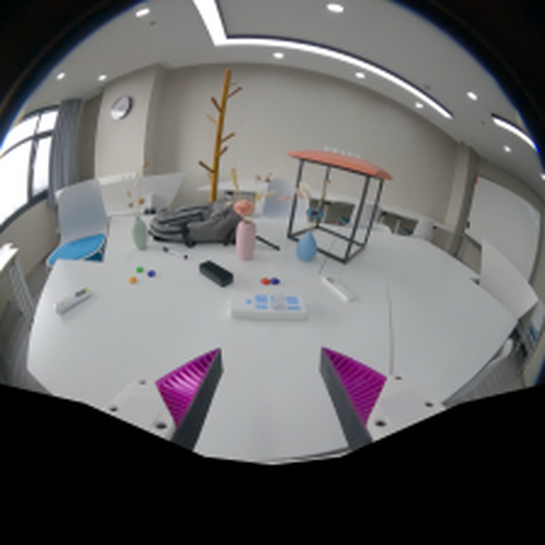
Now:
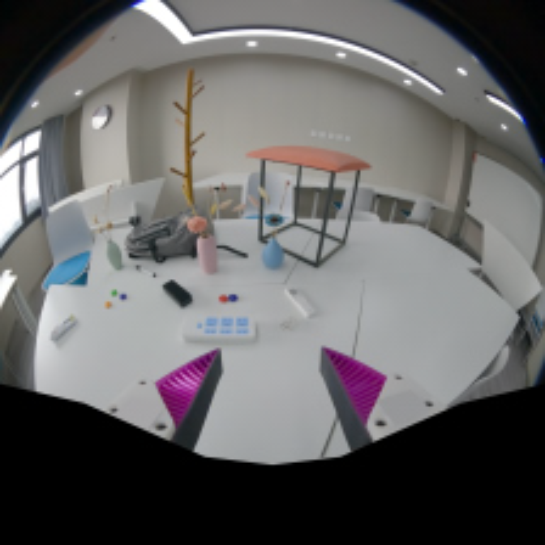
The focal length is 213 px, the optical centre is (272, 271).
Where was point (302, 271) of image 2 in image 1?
[333, 265]
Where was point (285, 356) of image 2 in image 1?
[335, 333]
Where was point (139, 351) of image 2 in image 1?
[177, 326]
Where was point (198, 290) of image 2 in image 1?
[237, 273]
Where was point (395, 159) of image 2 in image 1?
[401, 179]
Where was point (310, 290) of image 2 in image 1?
[344, 281]
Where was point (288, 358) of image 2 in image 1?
[338, 335]
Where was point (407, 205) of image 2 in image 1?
[410, 224]
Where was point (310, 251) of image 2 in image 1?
[337, 250]
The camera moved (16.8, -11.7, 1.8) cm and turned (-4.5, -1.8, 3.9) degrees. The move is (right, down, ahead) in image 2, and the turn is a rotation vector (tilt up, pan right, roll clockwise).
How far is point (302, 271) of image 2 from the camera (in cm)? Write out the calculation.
Same point in image 1: (333, 265)
Lens distortion: small
With the camera's turn undone = (333, 265) rotated by (4.5, 1.8, -3.9) degrees = (340, 244)
Disparity in x = 340 - 302 = 38 px
Pixels from centre = 340 - 272 = 68 px
Depth = (focal length * move right - pixels from centre * move ahead) / disparity = (213 * 16.8 - 68 * 1.8) / 38 = (3578.4 - 122.4) / 38 = 3456 / 38 = 90.9 cm
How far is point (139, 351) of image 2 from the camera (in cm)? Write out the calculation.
Same point in image 1: (177, 326)
Lens distortion: too large to triangulate
Depth ≈ 50.5 cm
